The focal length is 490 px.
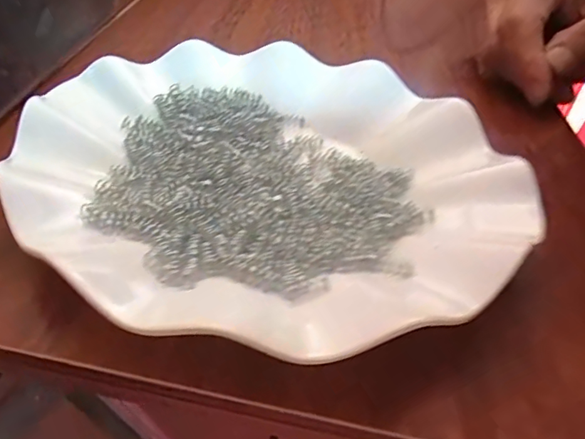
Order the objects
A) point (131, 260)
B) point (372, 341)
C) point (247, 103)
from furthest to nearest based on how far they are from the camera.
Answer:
point (247, 103) → point (131, 260) → point (372, 341)

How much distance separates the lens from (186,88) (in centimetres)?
23.0

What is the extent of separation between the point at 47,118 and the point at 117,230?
0.226ft

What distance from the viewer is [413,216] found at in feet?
0.610

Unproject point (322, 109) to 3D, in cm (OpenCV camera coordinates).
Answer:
(1.4, -5.3, 24.3)

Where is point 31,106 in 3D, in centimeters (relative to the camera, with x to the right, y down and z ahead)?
(-10.5, -4.6, 18.4)

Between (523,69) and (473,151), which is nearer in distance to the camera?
(473,151)

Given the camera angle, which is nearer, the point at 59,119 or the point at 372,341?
the point at 372,341

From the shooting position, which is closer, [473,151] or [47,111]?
[47,111]

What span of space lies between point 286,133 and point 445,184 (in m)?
0.074

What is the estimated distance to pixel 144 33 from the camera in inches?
13.06

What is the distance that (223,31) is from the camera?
0.348 metres

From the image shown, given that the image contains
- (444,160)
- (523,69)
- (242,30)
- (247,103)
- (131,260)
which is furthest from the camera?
(242,30)

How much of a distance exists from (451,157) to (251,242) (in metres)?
0.099

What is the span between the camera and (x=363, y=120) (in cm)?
23.8

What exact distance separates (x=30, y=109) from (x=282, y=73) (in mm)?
125

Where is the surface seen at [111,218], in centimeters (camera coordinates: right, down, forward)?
(-6.2, -0.1, 16.0)

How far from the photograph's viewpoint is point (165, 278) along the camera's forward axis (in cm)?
14.2

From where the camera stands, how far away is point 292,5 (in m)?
0.407

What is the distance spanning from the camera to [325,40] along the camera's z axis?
13.98 inches

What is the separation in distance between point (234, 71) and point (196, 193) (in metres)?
0.096

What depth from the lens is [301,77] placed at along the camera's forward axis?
0.252 metres

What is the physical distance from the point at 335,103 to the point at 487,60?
0.119 meters
